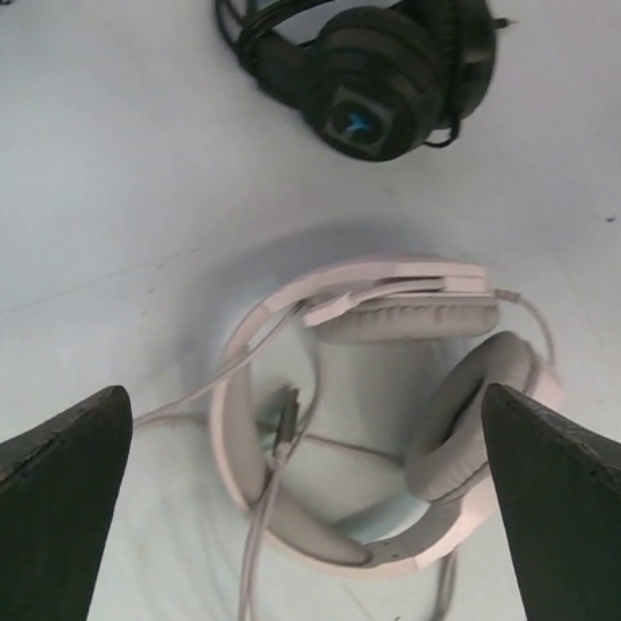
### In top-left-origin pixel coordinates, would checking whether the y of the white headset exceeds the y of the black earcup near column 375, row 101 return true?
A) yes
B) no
A)

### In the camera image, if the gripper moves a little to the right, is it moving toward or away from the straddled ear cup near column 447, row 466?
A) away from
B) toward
B)

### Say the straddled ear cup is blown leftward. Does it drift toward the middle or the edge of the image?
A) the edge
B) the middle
B)

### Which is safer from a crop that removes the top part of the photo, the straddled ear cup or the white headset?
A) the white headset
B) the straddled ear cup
B)

